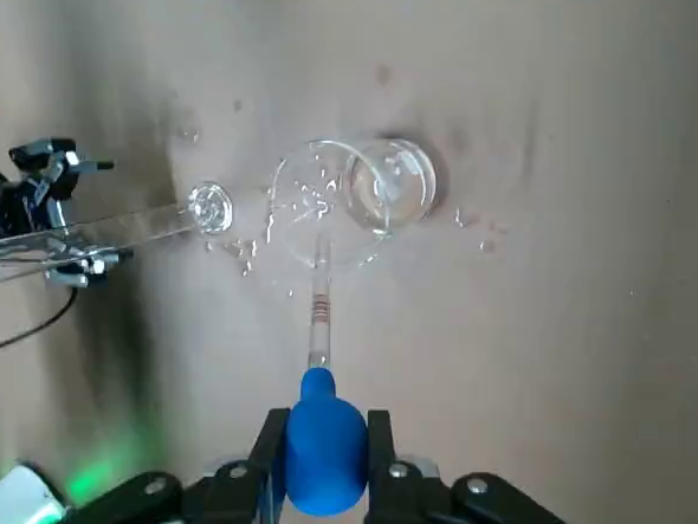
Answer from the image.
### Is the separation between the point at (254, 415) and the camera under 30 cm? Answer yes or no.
No.

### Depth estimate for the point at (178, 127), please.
I'd estimate 51 cm.

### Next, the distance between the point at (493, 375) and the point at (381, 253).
It comes to 16 cm.

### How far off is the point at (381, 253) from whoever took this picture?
Looks like 44 cm.

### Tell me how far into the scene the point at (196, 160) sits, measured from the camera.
The camera is 51 cm from the point at (196, 160).

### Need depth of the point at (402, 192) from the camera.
Approximately 35 cm.

